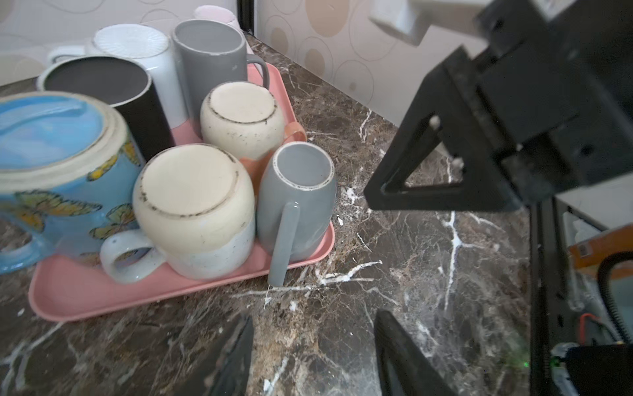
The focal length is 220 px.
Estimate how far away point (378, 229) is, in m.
0.295
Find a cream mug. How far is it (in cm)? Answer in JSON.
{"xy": [195, 205], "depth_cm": 15.4}
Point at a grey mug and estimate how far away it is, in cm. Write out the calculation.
Pixel: (296, 205)
Edges: (288, 263), (303, 142)
Span in pixels = sqrt((303 - 288)**2 + (263 - 142)**2) = 122 px
Actual span ~ 10.2 cm
Distance from the camera = focal length * actual span / span in pixels = 220 * 10.2 / 122 = 18.4 cm
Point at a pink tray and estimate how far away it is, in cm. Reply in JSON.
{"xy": [102, 294], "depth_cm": 19.2}
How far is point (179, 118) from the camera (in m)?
0.312
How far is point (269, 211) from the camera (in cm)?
19.2
